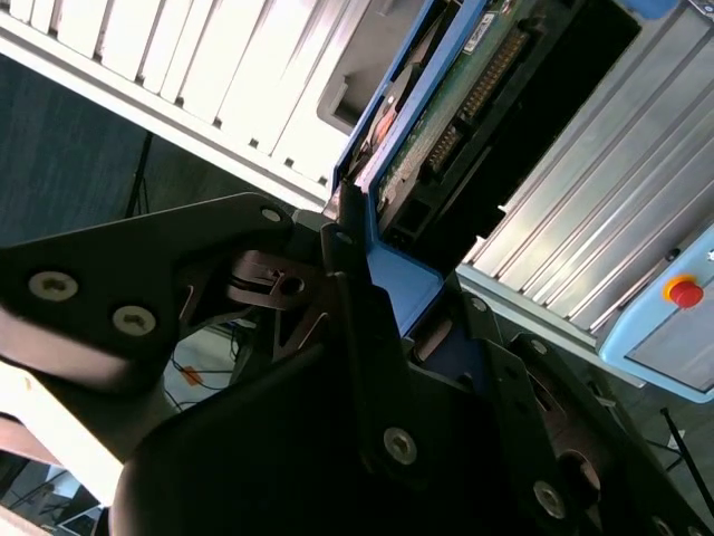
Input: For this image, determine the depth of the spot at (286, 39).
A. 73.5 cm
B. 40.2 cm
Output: B
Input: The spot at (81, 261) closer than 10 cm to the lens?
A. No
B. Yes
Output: B
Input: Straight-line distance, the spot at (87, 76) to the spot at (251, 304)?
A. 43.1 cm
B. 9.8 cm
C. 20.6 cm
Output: A
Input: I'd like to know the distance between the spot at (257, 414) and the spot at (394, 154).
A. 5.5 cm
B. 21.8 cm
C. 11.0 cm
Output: C
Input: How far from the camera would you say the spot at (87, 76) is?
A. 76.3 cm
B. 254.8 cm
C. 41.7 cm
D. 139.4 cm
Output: C
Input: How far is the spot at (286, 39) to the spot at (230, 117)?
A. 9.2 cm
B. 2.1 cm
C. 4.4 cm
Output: A
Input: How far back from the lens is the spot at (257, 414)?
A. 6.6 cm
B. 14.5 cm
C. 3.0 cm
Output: A
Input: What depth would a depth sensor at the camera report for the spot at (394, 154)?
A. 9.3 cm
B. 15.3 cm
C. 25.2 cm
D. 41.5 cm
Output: B
